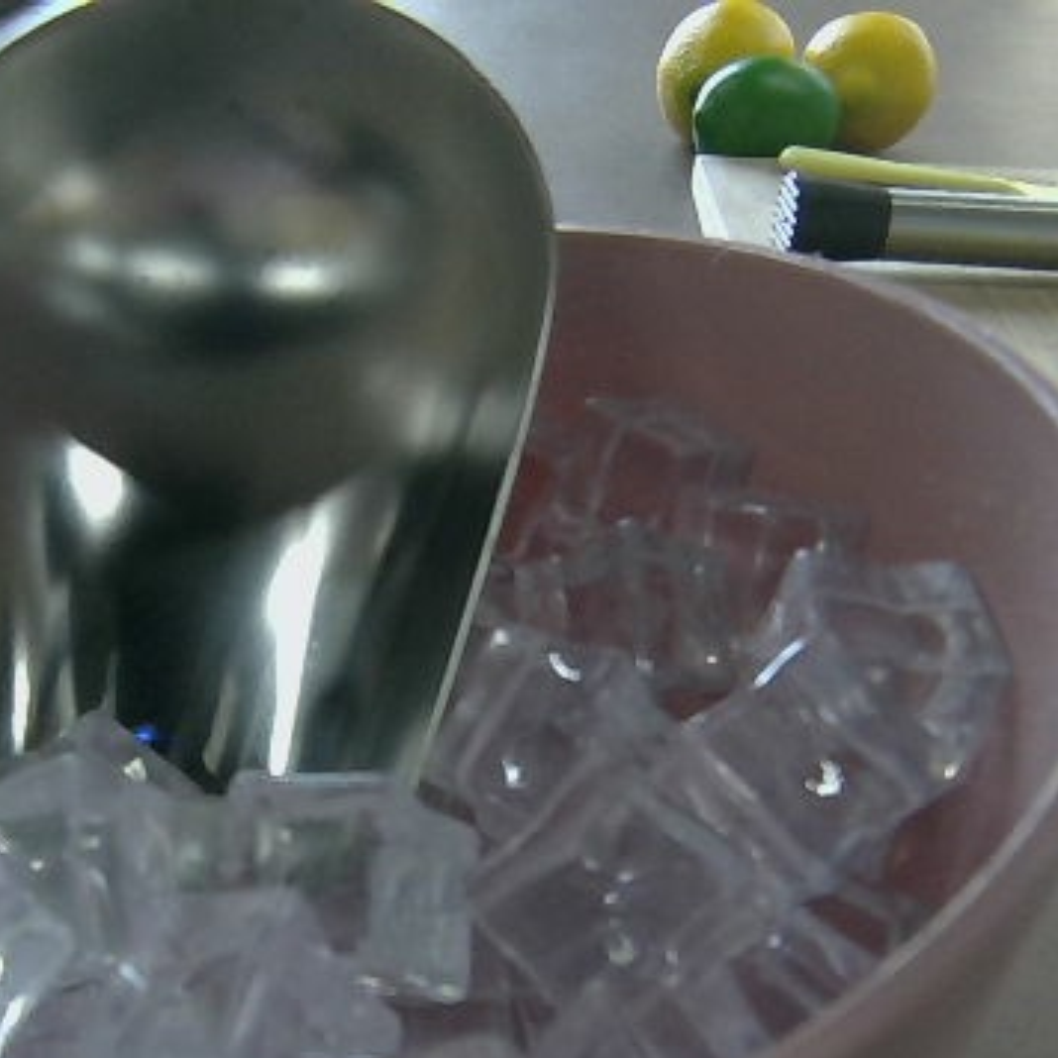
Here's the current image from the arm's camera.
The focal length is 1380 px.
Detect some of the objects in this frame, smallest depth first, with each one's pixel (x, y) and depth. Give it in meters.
1. green lime: [753, 105], 0.624 m
2. yellow lemon: [881, 66], 0.647 m

